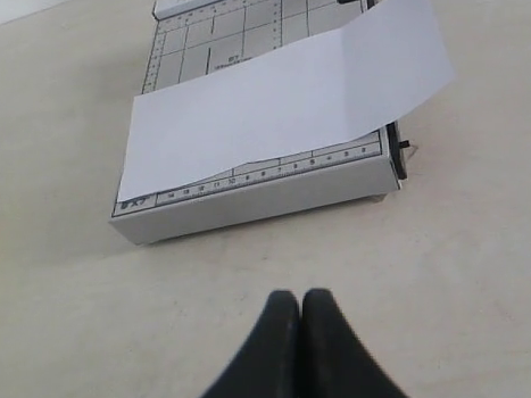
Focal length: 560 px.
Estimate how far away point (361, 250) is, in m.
0.317
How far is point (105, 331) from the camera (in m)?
0.345
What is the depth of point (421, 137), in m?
0.351
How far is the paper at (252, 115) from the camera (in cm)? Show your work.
Physical size ≈ 21.4 cm
Endpoints: (124, 168), (441, 38)
Apparent size = sqrt((441 - 124)^2 + (168 - 38)^2) = 343 px
Distance from the camera = focal length * physical size / apparent size = 560 * 21.4 / 343 = 34.9 cm
